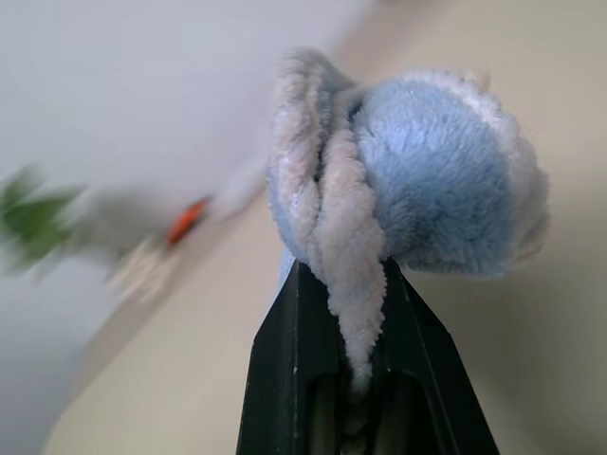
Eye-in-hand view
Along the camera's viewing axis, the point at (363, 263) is 6cm out.
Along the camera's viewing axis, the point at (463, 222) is 7cm out.
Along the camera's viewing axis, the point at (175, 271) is 63cm out.
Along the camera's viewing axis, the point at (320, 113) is 8cm out.
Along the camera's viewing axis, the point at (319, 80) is 8cm out.
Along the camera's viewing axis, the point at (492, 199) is 7cm out.
